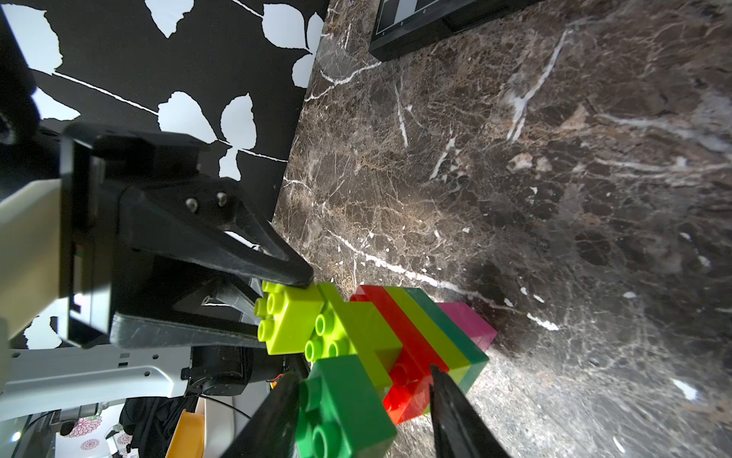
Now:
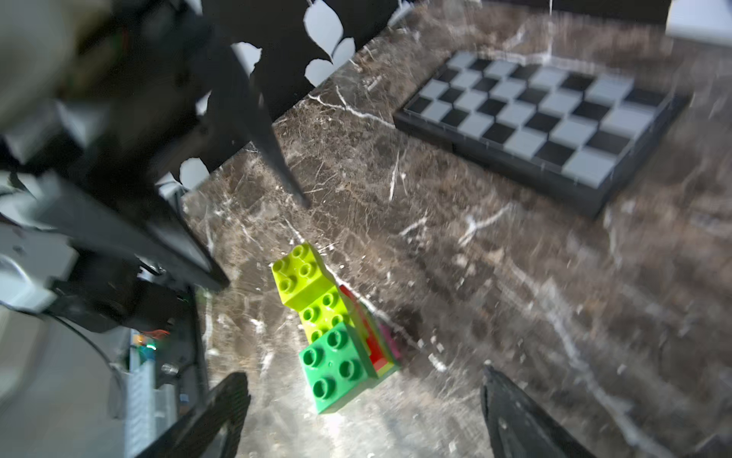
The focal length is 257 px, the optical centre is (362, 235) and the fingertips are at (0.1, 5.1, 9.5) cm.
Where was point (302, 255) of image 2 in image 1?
[270, 290]
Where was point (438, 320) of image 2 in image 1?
[521, 262]
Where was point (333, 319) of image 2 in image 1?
[330, 350]
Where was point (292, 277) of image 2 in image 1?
[269, 317]
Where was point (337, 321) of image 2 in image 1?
[334, 351]
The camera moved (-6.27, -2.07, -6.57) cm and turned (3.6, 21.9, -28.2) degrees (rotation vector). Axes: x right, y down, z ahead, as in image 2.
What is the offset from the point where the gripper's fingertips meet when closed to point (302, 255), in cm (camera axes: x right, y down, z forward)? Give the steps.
Same point in image 1: (270, 290)
Lens distortion: small
Corrected for the turn = (270, 290) rotated by (-3.6, -21.9, 28.2) degrees = (109, 231)
Parallax in x = 109 - 302 = -193 px
Pixels from centre = 109 - 362 = -253 px
Depth = (focal length × move right - pixels from centre × move ahead) / parallax = (257 × (-6.27) - (-253) × (-6.57)) / (-193) = (-1611.39 - 1662.21) / (-193) = -3273.6 / (-193) = 17.0 cm
Right of the camera = (x - centre x) × depth / focal length = (302 - 362) × 17.0 / 257 = -4.0 cm
Down from the camera = (y - centre y) × depth / focal length = (255 - 235) × 17.0 / 257 = 1.3 cm
From the fingertips = (right, down, depth) - fingertips = (-4.0, 1.3, 17.0) - (0.1, 5.1, 9.5) = (-4.1, -3.8, 7.5) cm
Would the fingertips close on that exact spot? no
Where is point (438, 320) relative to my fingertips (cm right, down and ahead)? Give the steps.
Same point in image 1: (521, 262)
Lens distortion: small
Corrected for the turn = (521, 262) rotated by (-3.6, -21.9, 28.2) degrees = (381, 316)
Parallax in x = 381 - 438 = -57 px
Pixels from centre = 381 - 362 = 19 px
Depth = (focal length × move right - pixels from centre × move ahead) / parallax = (257 × (-6.27) - 19 × (-6.57)) / (-57) = (-1611.39 - (-124.83)) / (-57) = -1486.56 / (-57) = 26.1 cm
Right of the camera ≈ 7.7 cm
Down from the camera ≈ 8.0 cm
From the fingertips = (right, down, depth) - fingertips = (7.7, 8.0, 26.1) - (0.1, 5.1, 9.5) = (7.6, 2.9, 16.6) cm
Would the fingertips close on that exact spot? no
